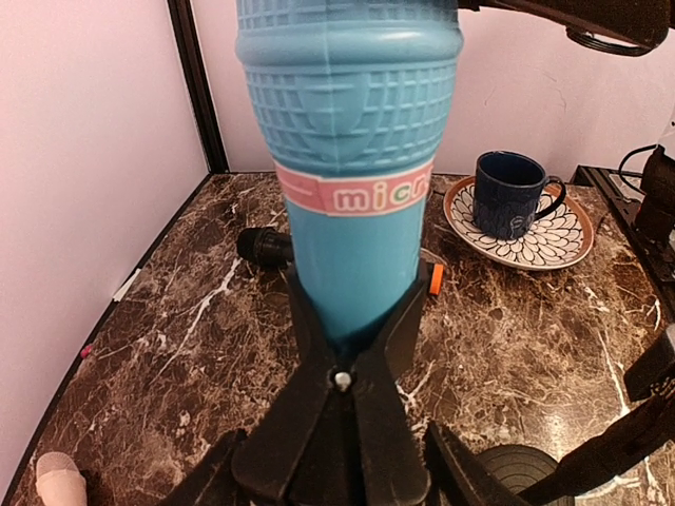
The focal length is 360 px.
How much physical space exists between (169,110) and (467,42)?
0.511m

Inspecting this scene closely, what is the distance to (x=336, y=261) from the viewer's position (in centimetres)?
8.2

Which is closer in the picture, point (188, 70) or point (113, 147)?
point (113, 147)

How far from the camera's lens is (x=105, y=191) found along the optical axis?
1.424 ft

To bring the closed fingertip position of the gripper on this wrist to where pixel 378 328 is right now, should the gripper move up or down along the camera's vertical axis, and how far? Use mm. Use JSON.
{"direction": "up", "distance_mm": 34}

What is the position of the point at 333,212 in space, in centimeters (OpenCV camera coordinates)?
(0.1, -0.9, 7.3)

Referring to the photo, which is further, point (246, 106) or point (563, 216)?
point (246, 106)

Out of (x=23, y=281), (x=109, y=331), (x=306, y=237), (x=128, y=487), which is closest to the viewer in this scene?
(x=306, y=237)

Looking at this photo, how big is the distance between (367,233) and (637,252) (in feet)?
1.745

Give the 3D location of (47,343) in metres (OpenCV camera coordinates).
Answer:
(-0.338, 0.106, 0.336)

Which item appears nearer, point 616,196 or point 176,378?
point 176,378

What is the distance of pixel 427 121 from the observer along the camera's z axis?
61mm

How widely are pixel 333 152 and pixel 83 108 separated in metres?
0.477

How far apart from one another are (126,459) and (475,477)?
33.4 centimetres

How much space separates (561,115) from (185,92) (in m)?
0.685

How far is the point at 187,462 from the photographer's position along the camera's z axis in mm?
265

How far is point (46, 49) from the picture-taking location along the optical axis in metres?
0.289

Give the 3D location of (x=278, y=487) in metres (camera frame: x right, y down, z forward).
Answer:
(-0.009, 0.041, 0.054)

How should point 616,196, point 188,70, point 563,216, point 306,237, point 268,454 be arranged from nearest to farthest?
point 268,454, point 306,237, point 563,216, point 616,196, point 188,70

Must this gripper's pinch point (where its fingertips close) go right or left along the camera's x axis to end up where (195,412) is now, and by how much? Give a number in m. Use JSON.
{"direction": "left", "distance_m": 0.128}

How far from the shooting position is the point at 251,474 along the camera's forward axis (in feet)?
0.187

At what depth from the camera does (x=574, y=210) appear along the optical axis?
1.374 feet

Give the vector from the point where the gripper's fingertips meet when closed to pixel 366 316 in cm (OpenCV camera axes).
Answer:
(0.7, -3.8, 0.1)

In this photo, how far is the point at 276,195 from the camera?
1.882 feet

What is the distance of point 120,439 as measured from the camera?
0.922ft

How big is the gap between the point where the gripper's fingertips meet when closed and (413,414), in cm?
22.2

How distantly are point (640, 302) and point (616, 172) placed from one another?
360mm
